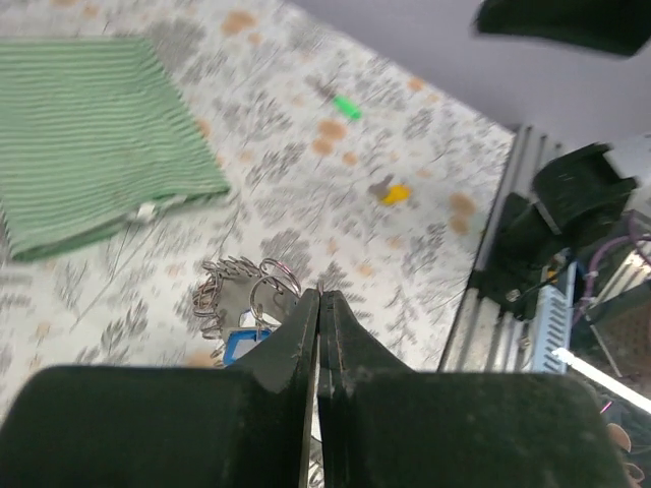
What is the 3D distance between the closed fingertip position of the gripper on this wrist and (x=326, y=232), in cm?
29.2

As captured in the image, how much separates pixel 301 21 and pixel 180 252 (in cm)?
50.7

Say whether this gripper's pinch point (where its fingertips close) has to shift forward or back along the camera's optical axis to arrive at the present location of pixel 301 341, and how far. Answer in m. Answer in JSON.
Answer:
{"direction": "back", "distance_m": 0.057}

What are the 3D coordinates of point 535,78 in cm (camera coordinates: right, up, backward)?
(34.7, 28.5, -65.5)

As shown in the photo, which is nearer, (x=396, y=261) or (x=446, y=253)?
(x=396, y=261)

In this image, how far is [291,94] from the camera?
55.6 centimetres

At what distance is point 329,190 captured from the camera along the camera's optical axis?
0.475m

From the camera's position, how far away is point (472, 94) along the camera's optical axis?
2.338 ft

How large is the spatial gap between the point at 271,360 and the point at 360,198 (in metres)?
0.414

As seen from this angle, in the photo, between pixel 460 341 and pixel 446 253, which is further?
pixel 446 253

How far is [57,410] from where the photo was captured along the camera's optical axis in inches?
1.23

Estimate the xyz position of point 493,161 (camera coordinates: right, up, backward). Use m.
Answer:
(0.259, 0.137, -0.614)

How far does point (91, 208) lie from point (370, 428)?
394 mm

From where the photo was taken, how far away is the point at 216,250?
0.386 m

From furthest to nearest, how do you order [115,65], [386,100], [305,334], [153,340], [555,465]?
1. [386,100]
2. [115,65]
3. [153,340]
4. [305,334]
5. [555,465]

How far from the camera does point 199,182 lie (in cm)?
39.8

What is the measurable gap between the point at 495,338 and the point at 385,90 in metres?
0.416

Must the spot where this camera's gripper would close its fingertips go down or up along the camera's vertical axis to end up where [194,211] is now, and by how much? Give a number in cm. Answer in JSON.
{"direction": "up", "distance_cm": 5.6}

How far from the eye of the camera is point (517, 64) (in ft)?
2.140

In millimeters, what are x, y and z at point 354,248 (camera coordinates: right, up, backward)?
(29, 1, -438)

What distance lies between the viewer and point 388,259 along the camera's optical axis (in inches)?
17.45

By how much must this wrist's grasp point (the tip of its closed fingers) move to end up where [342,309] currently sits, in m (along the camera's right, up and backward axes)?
(0.008, 0.001, 0.032)

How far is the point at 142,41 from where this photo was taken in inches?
19.32

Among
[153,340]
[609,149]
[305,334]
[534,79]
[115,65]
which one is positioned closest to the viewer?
[305,334]

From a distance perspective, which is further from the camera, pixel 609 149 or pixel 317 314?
pixel 609 149

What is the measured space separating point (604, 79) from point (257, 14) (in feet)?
1.857

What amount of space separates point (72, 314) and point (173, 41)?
413mm
